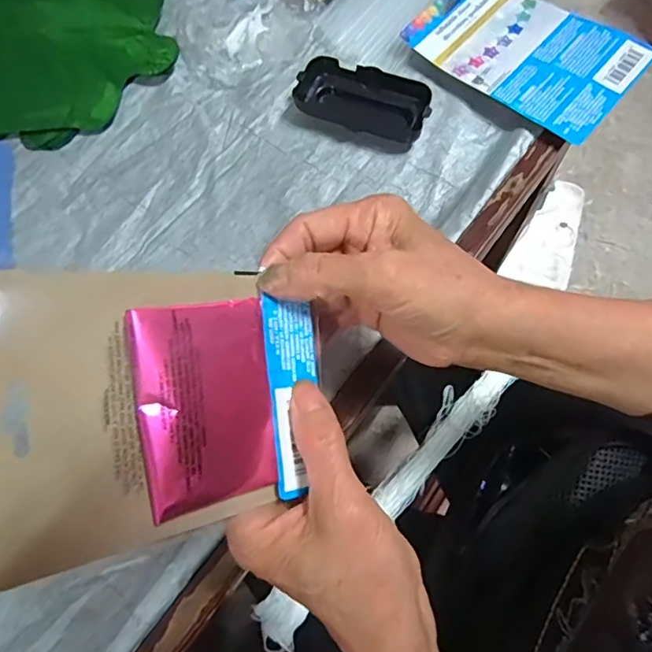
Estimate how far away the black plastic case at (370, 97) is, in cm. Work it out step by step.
Edges: (296, 76), (425, 119)
Actual span: about 11.4 cm
Apparent span = sqrt((425 - 296)^2 + (119 - 76)^2) = 136 px
Focal length: about 540 px
Distance from the camera = focal length * actual span / apparent span = 540 * 11.4 / 136 = 45.3 cm
